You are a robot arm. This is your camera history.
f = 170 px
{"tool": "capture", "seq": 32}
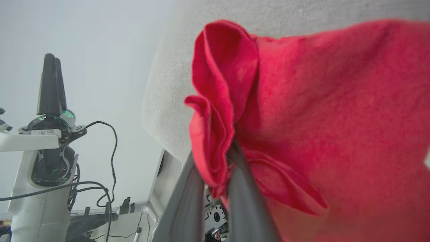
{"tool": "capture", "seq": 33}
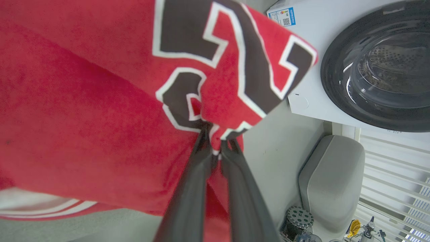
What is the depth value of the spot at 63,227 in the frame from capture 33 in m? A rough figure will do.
About 0.13m.
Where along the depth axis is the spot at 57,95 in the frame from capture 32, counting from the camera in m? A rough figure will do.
About 0.22m.
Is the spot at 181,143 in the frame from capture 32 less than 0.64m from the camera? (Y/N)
Y.
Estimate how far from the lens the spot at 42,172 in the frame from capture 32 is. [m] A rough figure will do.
About 0.22m.
